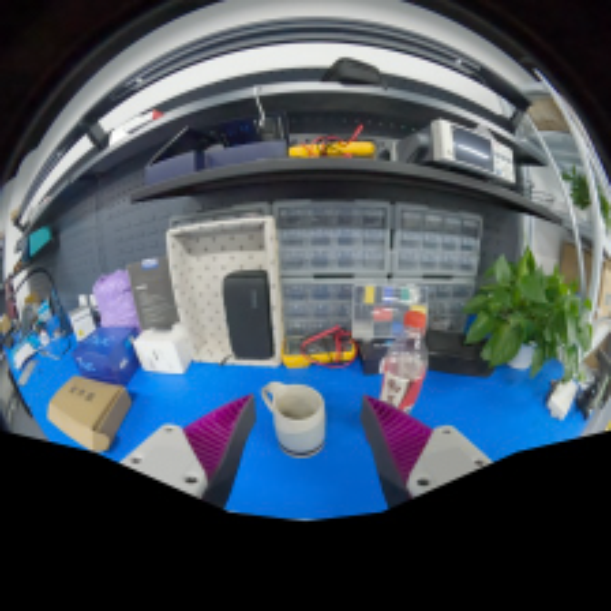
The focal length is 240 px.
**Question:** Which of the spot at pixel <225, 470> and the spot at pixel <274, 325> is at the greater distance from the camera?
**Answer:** the spot at pixel <274, 325>

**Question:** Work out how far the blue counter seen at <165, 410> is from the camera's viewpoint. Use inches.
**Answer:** about 16.0 inches

